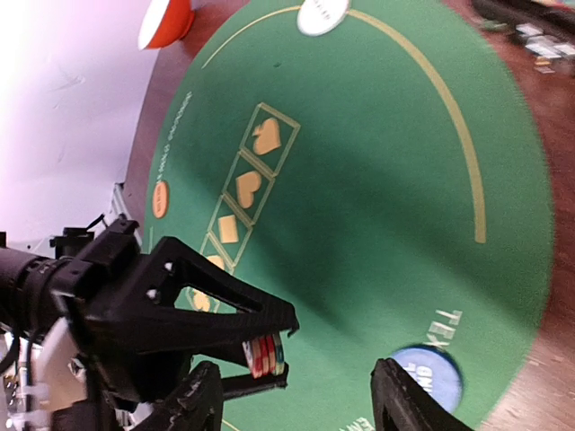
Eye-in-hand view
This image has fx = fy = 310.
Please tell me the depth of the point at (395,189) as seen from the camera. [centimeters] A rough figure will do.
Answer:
Close to 16 centimeters.
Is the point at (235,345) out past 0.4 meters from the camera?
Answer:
no
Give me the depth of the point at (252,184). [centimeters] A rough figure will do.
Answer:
Somewhere near 25 centimeters.
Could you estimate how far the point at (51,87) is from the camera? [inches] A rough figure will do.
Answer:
Roughly 17 inches.
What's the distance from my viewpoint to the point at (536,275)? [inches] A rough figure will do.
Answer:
It's about 4 inches away.
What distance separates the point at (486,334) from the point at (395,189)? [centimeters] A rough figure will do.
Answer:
Roughly 9 centimeters.
